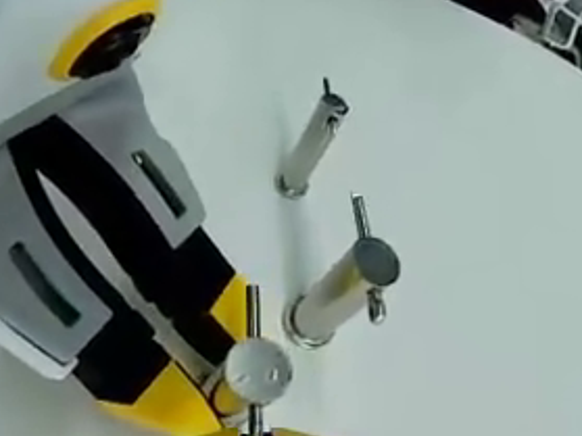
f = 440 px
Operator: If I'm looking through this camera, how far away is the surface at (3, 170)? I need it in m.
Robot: Around 0.096 metres.
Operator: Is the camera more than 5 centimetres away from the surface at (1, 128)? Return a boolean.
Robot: True
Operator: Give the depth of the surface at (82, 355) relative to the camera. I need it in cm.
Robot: Around 10.5 centimetres.
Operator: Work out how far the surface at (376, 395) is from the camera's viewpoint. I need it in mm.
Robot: Around 190 millimetres.
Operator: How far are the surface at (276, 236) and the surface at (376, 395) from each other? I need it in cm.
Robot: Around 9.1 centimetres.
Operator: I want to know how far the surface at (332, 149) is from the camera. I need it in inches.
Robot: Around 10.5 inches.
